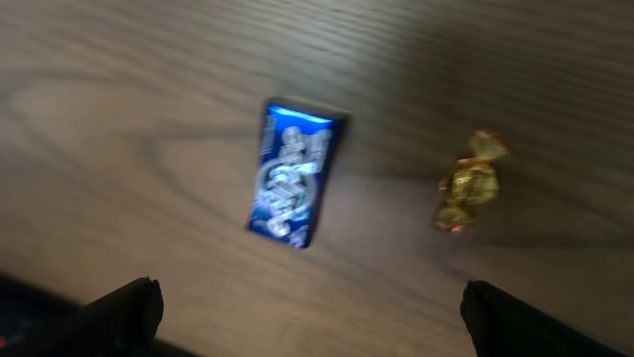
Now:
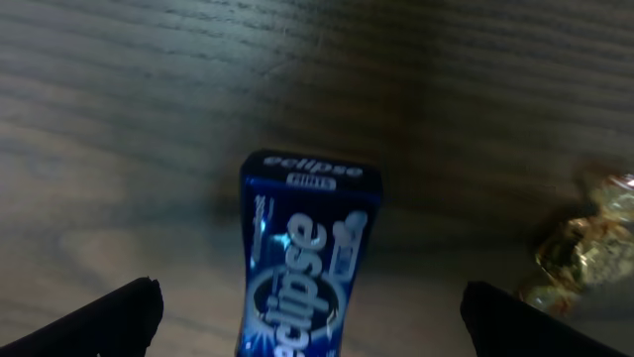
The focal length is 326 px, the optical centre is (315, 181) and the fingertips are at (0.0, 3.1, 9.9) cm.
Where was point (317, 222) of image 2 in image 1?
[300, 133]
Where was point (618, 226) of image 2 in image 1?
[485, 163]
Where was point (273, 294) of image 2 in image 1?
[270, 178]
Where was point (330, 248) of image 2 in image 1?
[308, 150]
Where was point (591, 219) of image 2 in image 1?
[471, 159]
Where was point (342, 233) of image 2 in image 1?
[316, 141]
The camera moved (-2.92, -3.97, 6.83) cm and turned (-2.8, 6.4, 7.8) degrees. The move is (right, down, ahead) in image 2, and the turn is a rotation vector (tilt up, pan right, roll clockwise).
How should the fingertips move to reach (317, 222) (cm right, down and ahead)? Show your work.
In image 1: (300, 133)
Lens distortion: small
Corrected for the turn = (300, 133) rotated by (2.8, -6.4, -7.8) degrees = (255, 121)
Parallax in y = 121 - 222 = -101 px
Pixels from centre = 121 - 181 = -60 px
Depth = (focal length × move down - pixels from centre × move ahead) / parallax = (326 × (-3.97) - (-60) × 6.83) / (-101) = (-1294.22 - (-409.8)) / (-101) = -884.42 / (-101) = 8.8 cm
Right of the camera = (x - centre x) × depth / focal length = (317 - 315) × 8.8 / 326 = 0.1 cm
Down from the camera = (y - centre y) × depth / focal length = (222 - 181) × 8.8 / 326 = 1.1 cm
Offset = (right, down, depth) - fingertips = (0.1, 1.1, 8.8) - (0.0, 3.1, 9.9) = (0.1, -2.0, -1.1) cm
If I closed now, would that point be between the fingertips? no
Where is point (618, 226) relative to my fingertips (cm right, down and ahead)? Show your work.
In image 1: (485, 163)
Lens distortion: small
Corrected for the turn = (485, 163) rotated by (2.8, -6.4, -7.8) degrees = (437, 129)
Parallax in x = 437 - 618 = -181 px
Pixels from centre = 437 - 315 = 122 px
Depth = (focal length × move right - pixels from centre × move ahead) / parallax = (326 × (-2.92) - 122 × 6.83) / (-181) = (-951.92 - 833.26) / (-181) = -1785.18 / (-181) = 9.9 cm
Right of the camera ≈ 9.4 cm
Down from the camera ≈ 1.4 cm
Offset = (right, down, depth) - fingertips = (9.4, 1.4, 9.9) - (0.0, 3.1, 9.9) = (9.4, -1.7, 0.0) cm
If I closed now, would that point be between the fingertips? no
